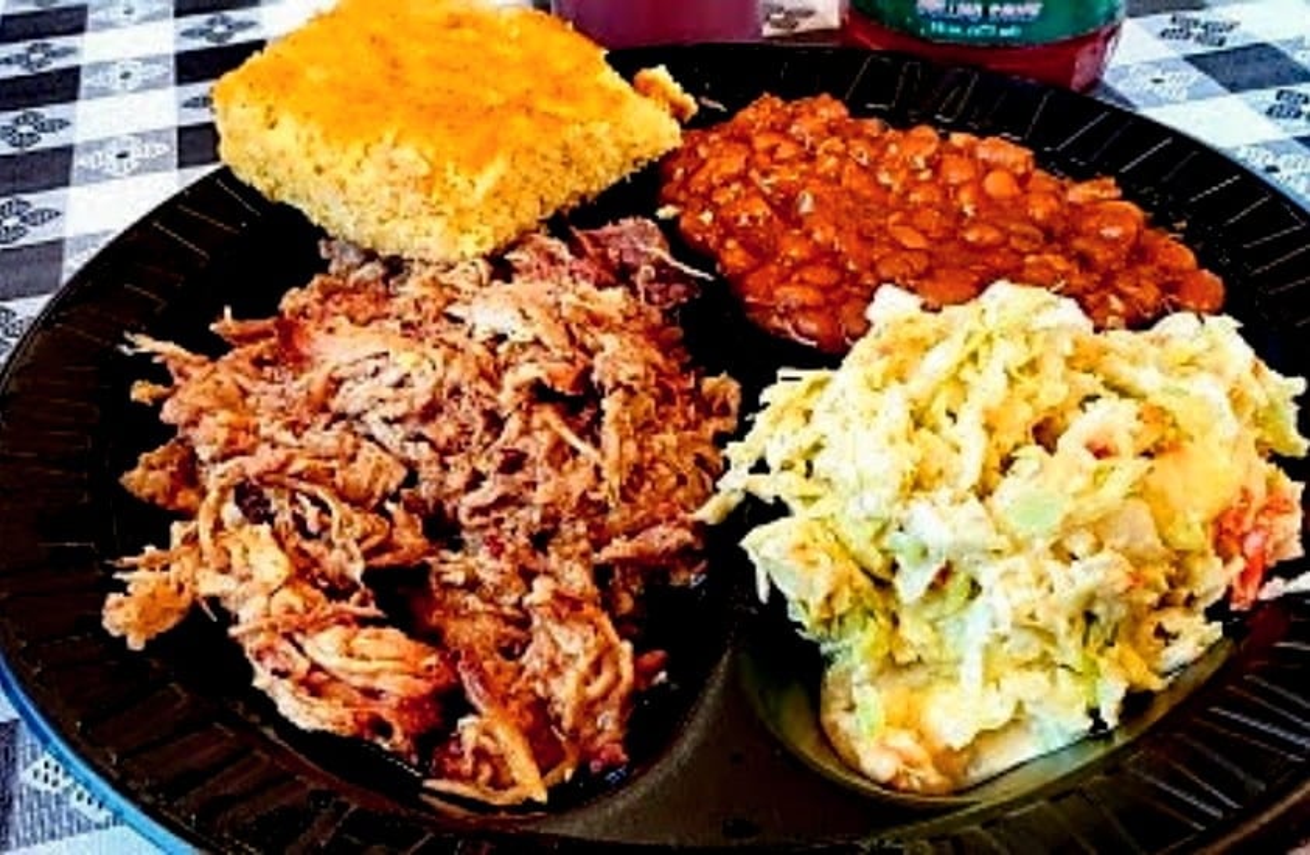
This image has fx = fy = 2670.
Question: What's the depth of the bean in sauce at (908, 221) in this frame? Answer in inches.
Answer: Close to 21.1 in.

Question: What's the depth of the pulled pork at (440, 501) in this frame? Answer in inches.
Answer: Close to 19.0 in.

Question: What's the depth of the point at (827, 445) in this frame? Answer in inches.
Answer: Close to 18.2 in.

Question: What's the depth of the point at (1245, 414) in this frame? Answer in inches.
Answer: Close to 18.2 in.

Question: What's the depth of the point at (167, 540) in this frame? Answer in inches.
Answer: Close to 18.9 in.

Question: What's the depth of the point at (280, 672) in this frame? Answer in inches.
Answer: Close to 17.6 in.

